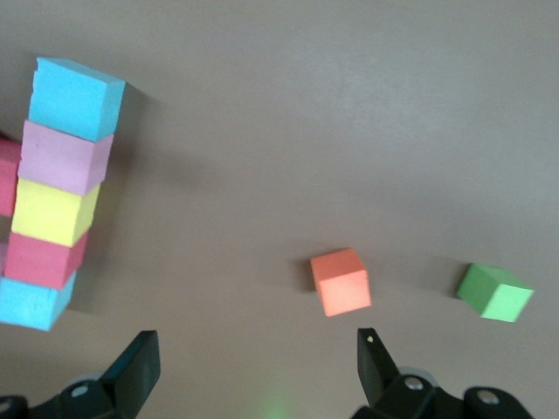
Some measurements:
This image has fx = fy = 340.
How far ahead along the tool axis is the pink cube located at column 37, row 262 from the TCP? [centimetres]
It's 20.9 centimetres.

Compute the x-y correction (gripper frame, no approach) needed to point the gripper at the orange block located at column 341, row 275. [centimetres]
It's 8.9 centimetres right and 5.4 centimetres down.

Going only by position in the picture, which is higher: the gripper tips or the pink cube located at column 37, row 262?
The pink cube located at column 37, row 262 is higher in the picture.

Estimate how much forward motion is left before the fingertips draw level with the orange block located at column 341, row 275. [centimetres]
26.4 centimetres.

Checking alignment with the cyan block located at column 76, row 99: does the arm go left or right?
From what I can see, left.

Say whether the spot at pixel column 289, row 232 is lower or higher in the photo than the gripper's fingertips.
The spot at pixel column 289, row 232 is higher in the photo.

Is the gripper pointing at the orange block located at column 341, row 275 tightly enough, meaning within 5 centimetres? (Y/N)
N

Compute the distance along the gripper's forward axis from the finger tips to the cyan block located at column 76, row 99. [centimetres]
Around 17.4 centimetres forward.

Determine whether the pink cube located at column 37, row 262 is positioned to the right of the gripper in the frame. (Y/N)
N

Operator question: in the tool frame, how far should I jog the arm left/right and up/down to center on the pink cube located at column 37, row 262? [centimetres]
Go 25.7 centimetres left and 2.1 centimetres down.

